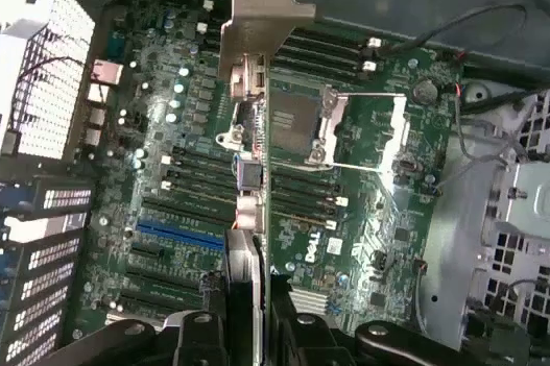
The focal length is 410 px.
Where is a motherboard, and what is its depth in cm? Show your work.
Position in the image: (360, 122)
Edges: (79, 157), (430, 215)
Size in the image = sqrt((430 - 79)^2 + (215 - 157)^2) = 356 px
Physical size: about 30.3 cm
Distance from the camera = focal length * physical size / size in the image = 410 * 30.3 / 356 = 34.9 cm
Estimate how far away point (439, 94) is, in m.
0.353
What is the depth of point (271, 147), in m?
0.355
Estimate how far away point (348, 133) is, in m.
0.354
